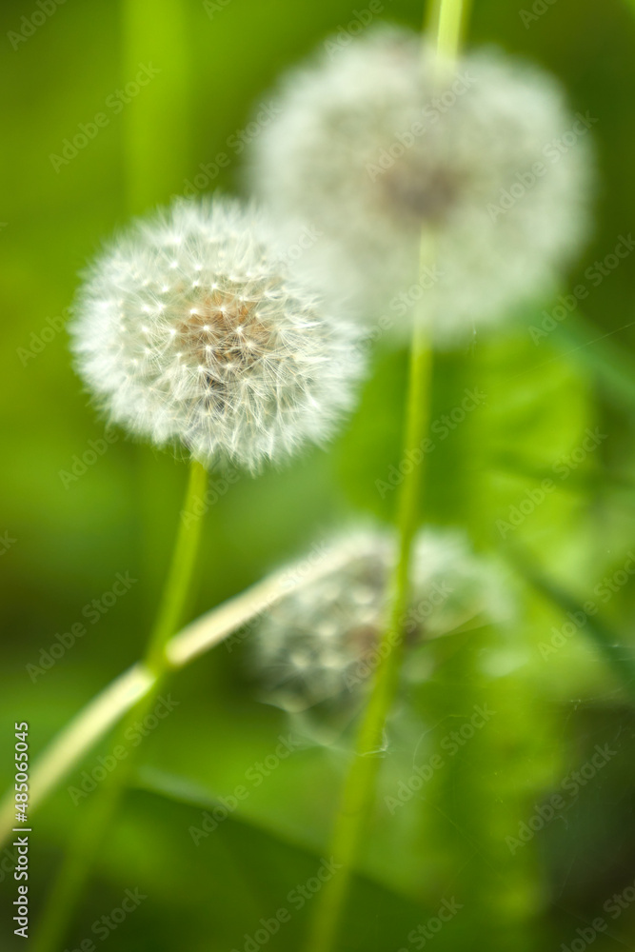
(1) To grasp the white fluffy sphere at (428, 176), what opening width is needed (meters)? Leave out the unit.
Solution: 0.044
